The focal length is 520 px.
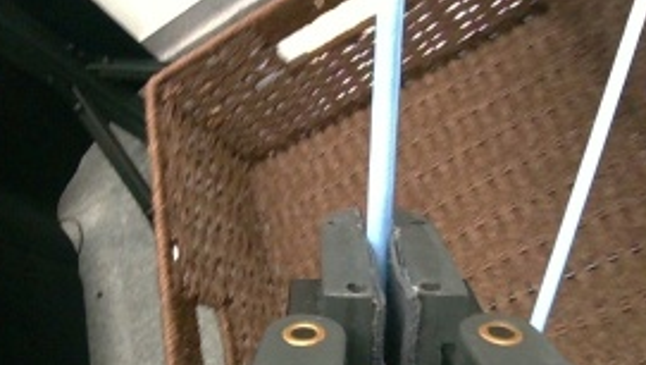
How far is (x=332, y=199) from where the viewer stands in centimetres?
38.0

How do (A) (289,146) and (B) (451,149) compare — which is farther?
(A) (289,146)

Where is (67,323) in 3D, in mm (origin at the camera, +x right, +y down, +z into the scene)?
(-616, 340, 1219)

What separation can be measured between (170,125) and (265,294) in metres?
0.130

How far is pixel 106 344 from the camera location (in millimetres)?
1246

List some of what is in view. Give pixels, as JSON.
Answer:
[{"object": "blue hanger wire", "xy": [387, 89]}]

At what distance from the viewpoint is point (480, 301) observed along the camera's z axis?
11.99 inches

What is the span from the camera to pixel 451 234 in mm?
329

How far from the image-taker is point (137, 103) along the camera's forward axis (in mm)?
1329

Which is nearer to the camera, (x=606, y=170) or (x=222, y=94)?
(x=606, y=170)

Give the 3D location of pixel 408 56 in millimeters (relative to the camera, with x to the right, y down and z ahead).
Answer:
(61, -90, 377)

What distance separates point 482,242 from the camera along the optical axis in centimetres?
31.9

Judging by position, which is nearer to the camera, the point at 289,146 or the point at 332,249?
the point at 332,249

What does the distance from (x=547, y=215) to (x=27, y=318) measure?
3.805 feet

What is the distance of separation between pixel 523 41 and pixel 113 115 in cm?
113.6

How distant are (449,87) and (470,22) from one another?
0.147 ft

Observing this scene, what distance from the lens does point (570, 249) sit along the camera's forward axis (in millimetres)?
292

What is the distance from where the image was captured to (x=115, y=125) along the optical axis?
1.330 meters
